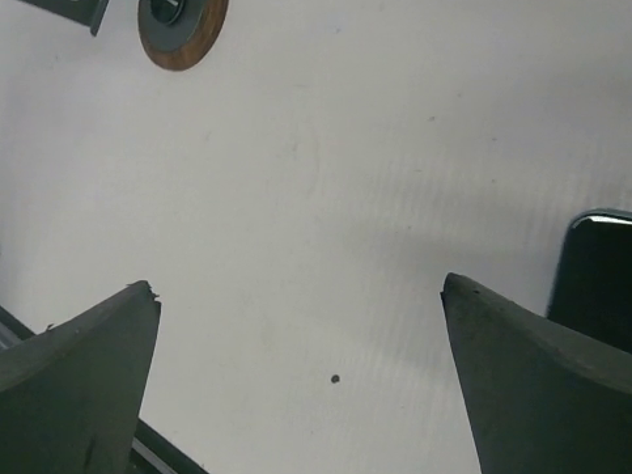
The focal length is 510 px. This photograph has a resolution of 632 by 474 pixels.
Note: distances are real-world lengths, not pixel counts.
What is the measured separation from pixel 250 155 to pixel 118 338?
217mm

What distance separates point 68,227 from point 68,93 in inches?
4.78

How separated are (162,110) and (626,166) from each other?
0.981ft

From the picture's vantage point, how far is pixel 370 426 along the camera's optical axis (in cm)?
27.5

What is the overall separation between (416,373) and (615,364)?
180 mm

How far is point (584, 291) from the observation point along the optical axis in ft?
0.68

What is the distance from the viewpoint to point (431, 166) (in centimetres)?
25.0

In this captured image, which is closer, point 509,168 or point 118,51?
point 509,168

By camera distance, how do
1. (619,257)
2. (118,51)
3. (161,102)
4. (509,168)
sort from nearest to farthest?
(619,257)
(509,168)
(161,102)
(118,51)

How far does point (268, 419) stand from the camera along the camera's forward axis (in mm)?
318

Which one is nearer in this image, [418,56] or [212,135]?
[418,56]

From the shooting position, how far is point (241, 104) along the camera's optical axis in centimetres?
32.5

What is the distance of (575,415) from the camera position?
80mm

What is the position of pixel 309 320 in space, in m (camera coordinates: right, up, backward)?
(-0.004, -0.048, -0.298)

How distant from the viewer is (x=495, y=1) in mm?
229

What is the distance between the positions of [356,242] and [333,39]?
0.11 m

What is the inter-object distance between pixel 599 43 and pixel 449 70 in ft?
0.21

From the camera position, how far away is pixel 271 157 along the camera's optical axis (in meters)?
0.31

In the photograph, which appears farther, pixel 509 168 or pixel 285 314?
pixel 285 314

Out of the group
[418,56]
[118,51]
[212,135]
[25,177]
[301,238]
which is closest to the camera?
[418,56]

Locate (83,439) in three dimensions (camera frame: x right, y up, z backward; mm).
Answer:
(-46, -40, -99)

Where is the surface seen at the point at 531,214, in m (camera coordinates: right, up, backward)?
(0.094, 0.010, -0.223)

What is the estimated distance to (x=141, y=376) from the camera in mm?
133
